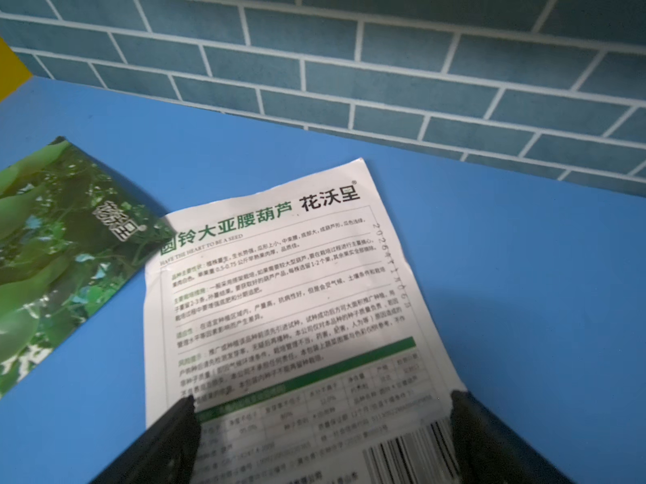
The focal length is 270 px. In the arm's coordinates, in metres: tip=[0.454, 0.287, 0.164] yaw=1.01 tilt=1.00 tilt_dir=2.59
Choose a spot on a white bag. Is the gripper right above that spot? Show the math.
White bag: at (286, 294)
Going straight down, the gripper lands at: (319, 407)
Gap right in the picture ≈ -0.014 m
Gap up in the picture ≈ 0.042 m
Picture right, in the arm's axes = (cos(yaw), sin(yaw)) = (cos(1.01), sin(1.01)) = (0.532, 0.847)
Picture up, in the arm's axes = (-sin(yaw), cos(yaw)) = (-0.847, 0.532)
Move = gap right × picture right + gap up × picture up = -0.014 × (0.532, 0.847) + 0.042 × (-0.847, 0.532) = (-0.043, 0.010) m
Goal = tip + move = (0.454, 0.287) + (-0.043, 0.010) = (0.411, 0.297) m
Length of the move = √((-0.043)² + 0.010²) = 0.044 m
Lined up (within 0.02 m)? 0.044 ≥ 0.02, so no
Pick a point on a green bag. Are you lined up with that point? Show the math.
Green bag: at (9, 272)
Going straight down, the gripper lands at: (319, 407)
Gap right in the picture ≈ -0.138 m
Gap up in the picture ≈ 0.048 m
Picture right, in the arm's axes = (cos(yaw), sin(yaw)) = (cos(1.01), sin(1.01)) = (0.532, 0.847)
Picture up, in the arm's axes = (-sin(yaw), cos(yaw)) = (-0.847, 0.532)
Move = gap right × picture right + gap up × picture up = -0.138 × (0.532, 0.847) + 0.048 × (-0.847, 0.532) = (-0.114, -0.091) m
Goal = tip + move = (0.454, 0.287) + (-0.114, -0.091) = (0.340, 0.196) m
Length of the move = √((-0.114)² + (-0.091)²) = 0.146 m
Lined up (within 0.02 m)? 0.146 ≥ 0.02, so no
